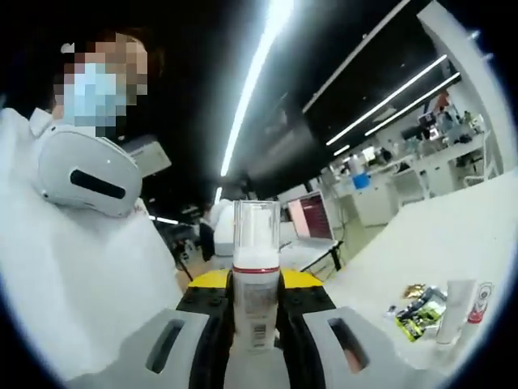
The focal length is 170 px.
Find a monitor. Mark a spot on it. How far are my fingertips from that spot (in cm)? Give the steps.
Where the fingertips would meet: at (270, 265), depth: about 12.8 cm
Monitor: at (308, 214), depth: about 82.5 cm
Forward = object depth - fingertip depth = 82.5 - 12.8 = 69.7 cm
Right of the fingertips: about 25.2 cm
Down from the fingertips: about 3.7 cm
Distance = sqrt(forward^2 + right^2 + down^2) = sqrt(69.7^2 + 25.2^2 + 3.7^2) = 74.2 cm
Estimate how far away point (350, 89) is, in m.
2.781
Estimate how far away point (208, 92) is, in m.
2.030
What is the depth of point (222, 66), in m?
1.668
